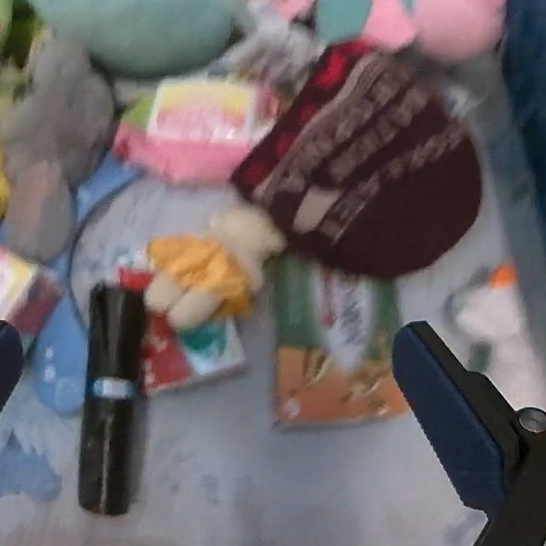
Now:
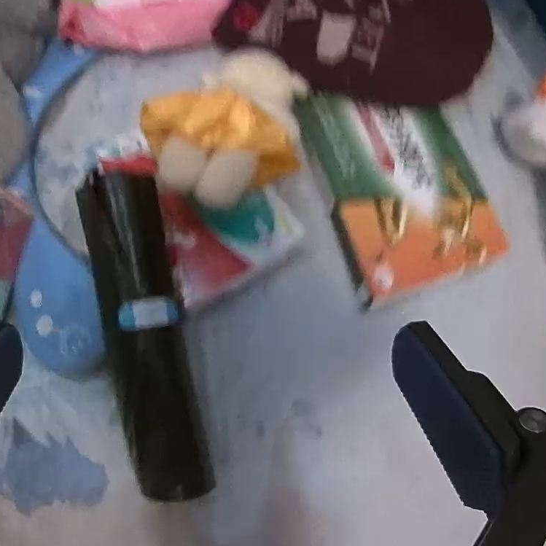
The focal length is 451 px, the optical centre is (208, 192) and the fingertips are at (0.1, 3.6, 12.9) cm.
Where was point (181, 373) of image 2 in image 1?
[124, 433]
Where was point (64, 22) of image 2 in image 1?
[119, 141]
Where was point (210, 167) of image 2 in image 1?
[182, 300]
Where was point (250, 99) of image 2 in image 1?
[230, 251]
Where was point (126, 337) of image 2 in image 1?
[94, 400]
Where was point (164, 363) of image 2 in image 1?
[114, 422]
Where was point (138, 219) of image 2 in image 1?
[124, 323]
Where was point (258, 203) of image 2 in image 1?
[217, 330]
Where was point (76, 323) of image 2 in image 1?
[70, 377]
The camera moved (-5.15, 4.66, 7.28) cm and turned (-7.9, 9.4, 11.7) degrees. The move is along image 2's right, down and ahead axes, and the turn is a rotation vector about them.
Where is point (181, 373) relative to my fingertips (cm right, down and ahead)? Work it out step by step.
Match in image 1: (124, 433)
Lens distortion: significant, but it mostly cancels in the depth
With the camera's turn undone = (124, 433) rotated by (7.9, -9.4, -11.7) degrees = (97, 384)
Disparity in x = 97 - 181 = -84 px
Pixels from centre = 97 - 208 = -111 px
Depth = (focal length * move right - pixels from centre * move ahead) / disparity = (451 * (-5.15) - (-111) * 7.28) / (-84) = (-2322.65 - (-808.08)) / (-84) = -1514.57 / (-84) = 18.0 cm
Right of the camera ≈ -1.2 cm
Down from the camera ≈ 7.7 cm
From the fingertips = (right, down, depth) - fingertips = (-1.2, 7.7, 18.0) - (0.1, 3.6, 12.9) = (-1.3, 4.1, 5.1) cm
Between the fingers? no
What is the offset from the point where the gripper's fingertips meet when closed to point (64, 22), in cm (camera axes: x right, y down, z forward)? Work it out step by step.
Match in image 1: (119, 141)
Lens distortion: too large to triangulate
Depth by eye ≈ 27.8 cm
Right of the camera ≈ -9.7 cm
Down from the camera ≈ -11.5 cm
From the fingertips = (right, down, depth) - fingertips = (-9.7, -11.5, 27.8) - (0.1, 3.6, 12.9) = (-9.8, -15.1, 14.9) cm
Between the fingers? no
